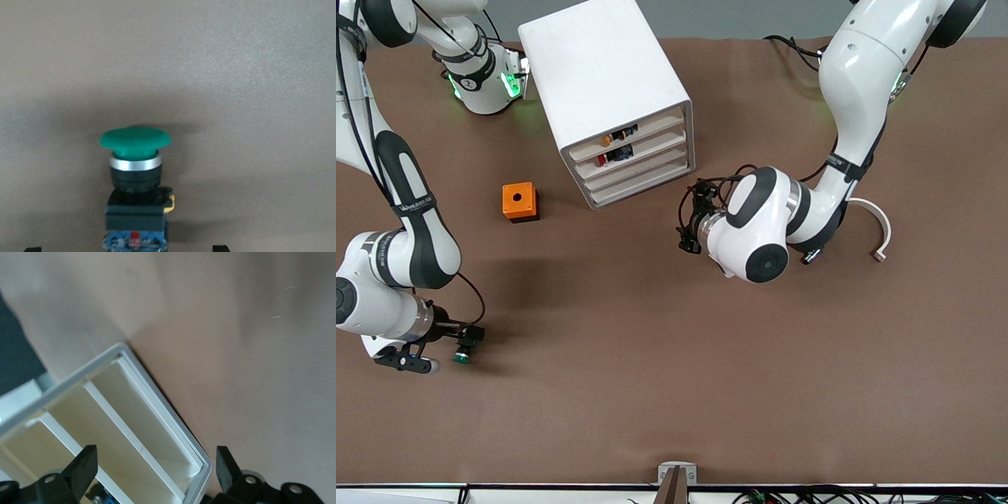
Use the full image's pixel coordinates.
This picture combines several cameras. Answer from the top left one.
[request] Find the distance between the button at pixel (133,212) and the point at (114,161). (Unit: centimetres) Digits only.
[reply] 3.0
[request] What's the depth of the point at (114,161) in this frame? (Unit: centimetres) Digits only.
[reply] 15.4
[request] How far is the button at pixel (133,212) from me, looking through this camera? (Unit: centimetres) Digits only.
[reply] 15.1
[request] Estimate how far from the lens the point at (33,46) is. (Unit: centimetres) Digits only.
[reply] 16.6
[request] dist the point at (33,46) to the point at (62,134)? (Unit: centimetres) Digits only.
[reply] 5.4
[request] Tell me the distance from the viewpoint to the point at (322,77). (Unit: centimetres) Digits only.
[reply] 16.5
